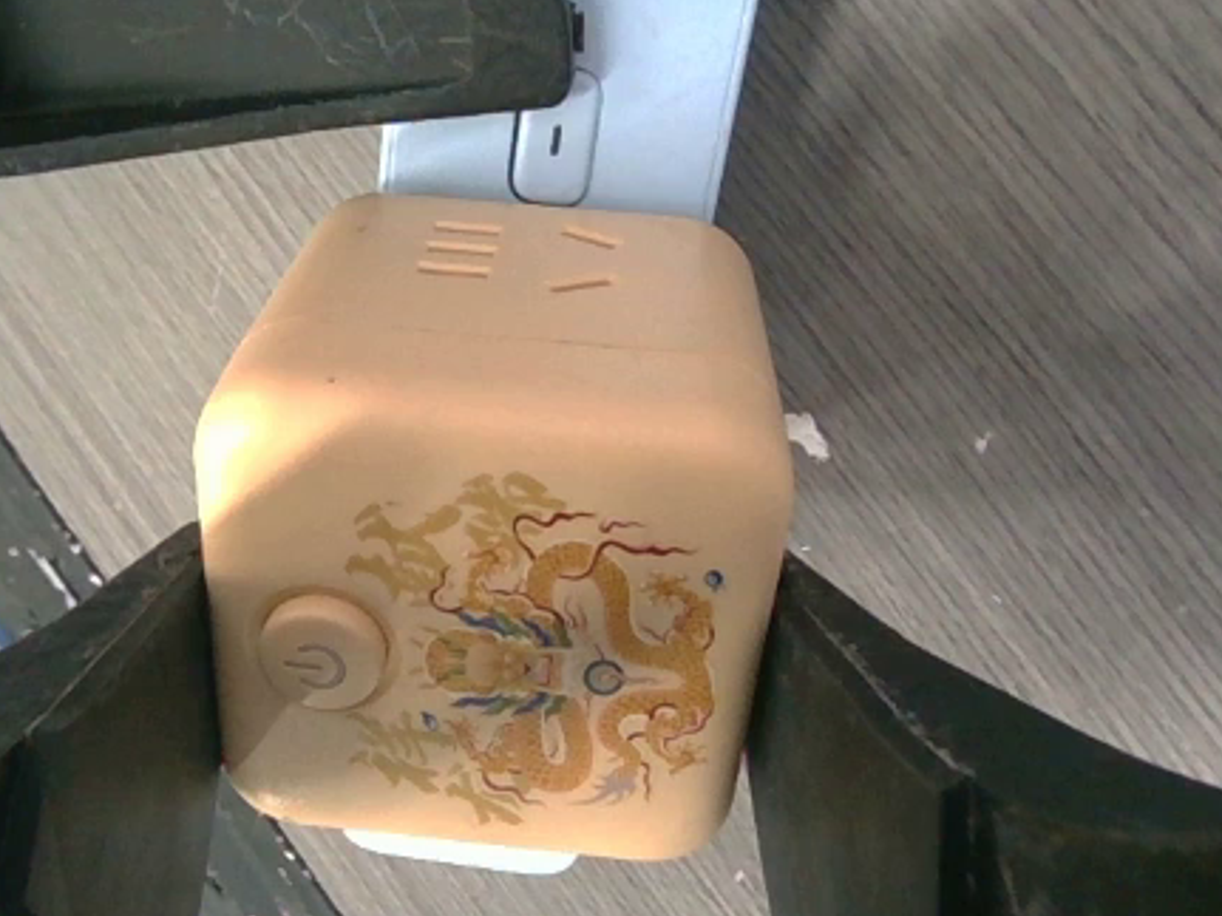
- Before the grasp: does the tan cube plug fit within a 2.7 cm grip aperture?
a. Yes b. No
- b
